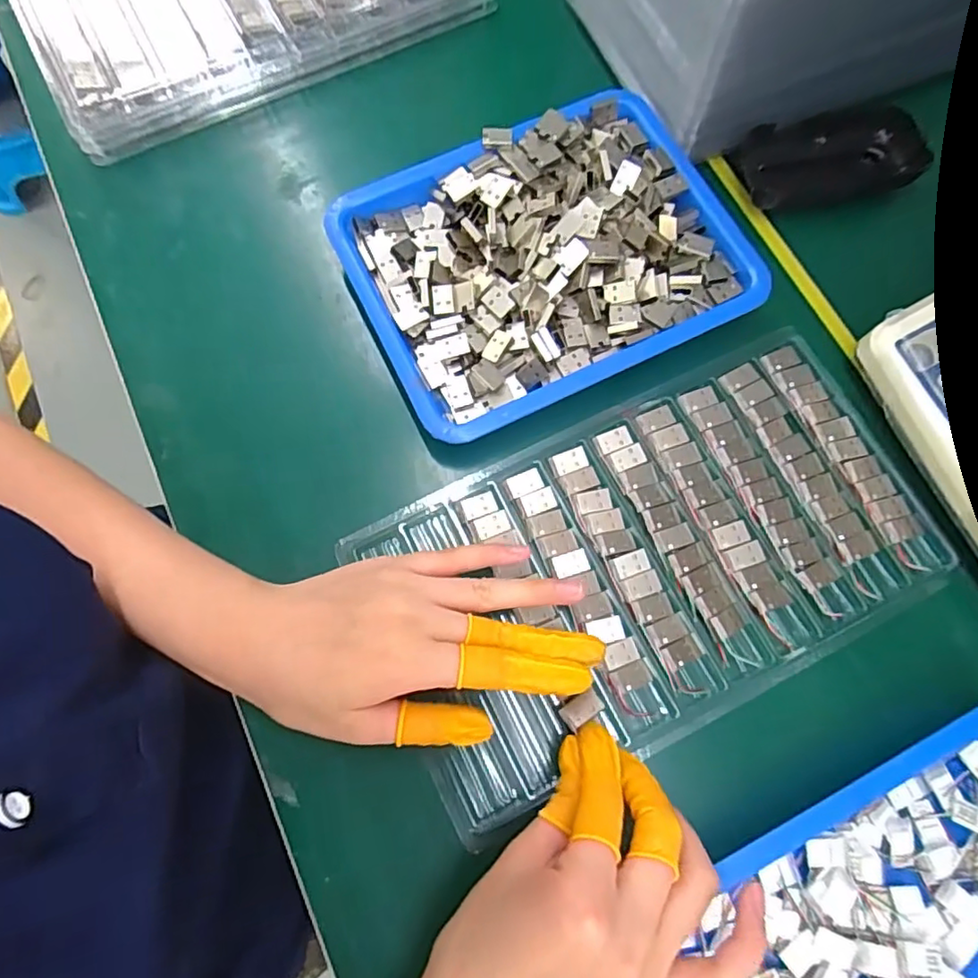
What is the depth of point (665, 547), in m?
0.315
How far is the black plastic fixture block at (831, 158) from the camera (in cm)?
38.1
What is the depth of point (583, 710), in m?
0.291
